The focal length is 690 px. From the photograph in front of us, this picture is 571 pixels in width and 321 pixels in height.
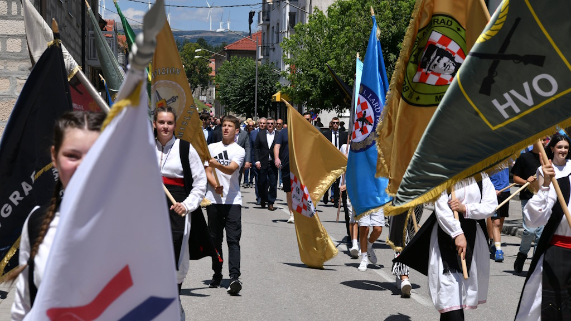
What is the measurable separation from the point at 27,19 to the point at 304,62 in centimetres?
3307

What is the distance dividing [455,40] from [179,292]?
12.7 ft

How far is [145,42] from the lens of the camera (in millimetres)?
1688

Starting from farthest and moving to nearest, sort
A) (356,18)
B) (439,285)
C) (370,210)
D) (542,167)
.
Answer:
(356,18)
(370,210)
(439,285)
(542,167)

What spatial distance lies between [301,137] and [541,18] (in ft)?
19.8

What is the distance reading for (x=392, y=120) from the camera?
17.5 feet

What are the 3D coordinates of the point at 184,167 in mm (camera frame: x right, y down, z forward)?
(-842, 58, 5766)

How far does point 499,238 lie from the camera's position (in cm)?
1050

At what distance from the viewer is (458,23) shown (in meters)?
4.82

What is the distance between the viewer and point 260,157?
1622 cm

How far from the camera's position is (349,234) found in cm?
1105

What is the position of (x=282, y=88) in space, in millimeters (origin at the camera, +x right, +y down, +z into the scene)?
(-153, -4375, 42062)

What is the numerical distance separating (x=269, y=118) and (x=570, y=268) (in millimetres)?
12247

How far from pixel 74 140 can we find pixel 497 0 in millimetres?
25608

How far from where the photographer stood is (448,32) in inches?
190

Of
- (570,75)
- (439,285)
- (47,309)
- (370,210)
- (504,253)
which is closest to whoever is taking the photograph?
(47,309)

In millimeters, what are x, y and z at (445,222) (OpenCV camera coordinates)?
(1196, 464, 5141)

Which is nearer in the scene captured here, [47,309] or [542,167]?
[47,309]

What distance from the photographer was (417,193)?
375 cm

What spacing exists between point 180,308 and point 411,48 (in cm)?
282

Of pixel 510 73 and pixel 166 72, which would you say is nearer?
pixel 510 73

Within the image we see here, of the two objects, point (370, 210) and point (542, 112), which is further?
point (370, 210)

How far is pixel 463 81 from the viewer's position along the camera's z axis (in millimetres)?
3586
